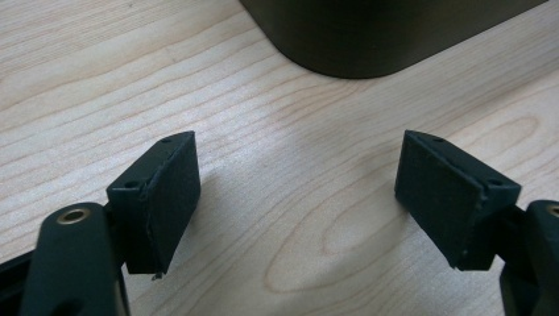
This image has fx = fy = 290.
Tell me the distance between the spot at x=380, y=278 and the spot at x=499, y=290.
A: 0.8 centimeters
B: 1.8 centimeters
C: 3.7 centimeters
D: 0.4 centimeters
C: 3.7 centimeters
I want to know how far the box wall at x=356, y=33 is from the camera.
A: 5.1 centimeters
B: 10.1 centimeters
B: 10.1 centimeters
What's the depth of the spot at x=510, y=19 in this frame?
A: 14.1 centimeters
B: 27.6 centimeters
A: 14.1 centimeters
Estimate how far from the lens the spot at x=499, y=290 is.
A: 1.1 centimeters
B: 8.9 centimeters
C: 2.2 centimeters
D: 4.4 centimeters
B: 8.9 centimeters
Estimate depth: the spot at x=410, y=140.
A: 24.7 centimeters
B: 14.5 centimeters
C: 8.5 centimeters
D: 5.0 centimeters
C: 8.5 centimeters
